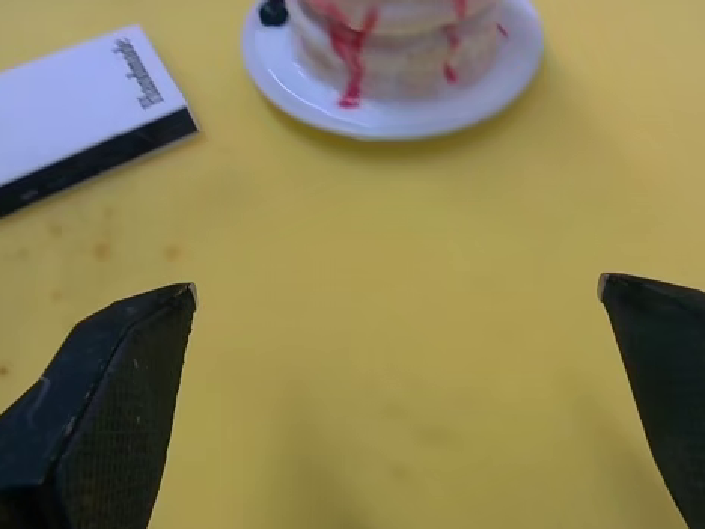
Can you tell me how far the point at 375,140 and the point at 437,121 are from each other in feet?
0.077

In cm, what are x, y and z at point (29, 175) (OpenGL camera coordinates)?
(-10.7, 2.9, -19.1)

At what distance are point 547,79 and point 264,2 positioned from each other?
0.115m

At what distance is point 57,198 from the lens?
198 millimetres

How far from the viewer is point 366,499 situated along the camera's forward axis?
0.136 m

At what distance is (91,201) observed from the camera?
0.196m

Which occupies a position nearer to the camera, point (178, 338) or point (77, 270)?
point (178, 338)

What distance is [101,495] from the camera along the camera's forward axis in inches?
2.58

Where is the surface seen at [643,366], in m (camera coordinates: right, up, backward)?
(0.045, -0.016, -0.090)

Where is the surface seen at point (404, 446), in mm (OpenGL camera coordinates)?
(12, -43, -142)

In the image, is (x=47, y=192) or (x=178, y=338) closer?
(x=178, y=338)

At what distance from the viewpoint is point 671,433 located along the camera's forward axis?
8.3 cm

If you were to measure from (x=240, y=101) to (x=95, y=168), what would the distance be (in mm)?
59

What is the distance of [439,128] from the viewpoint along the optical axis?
20.6 centimetres

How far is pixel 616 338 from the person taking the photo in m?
0.100

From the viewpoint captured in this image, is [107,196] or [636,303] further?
[107,196]

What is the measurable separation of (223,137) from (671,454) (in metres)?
0.176

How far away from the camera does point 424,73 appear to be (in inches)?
7.84

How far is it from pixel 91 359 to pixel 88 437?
0.010 meters

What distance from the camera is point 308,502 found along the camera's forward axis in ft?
0.444

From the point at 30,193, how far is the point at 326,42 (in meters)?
0.112
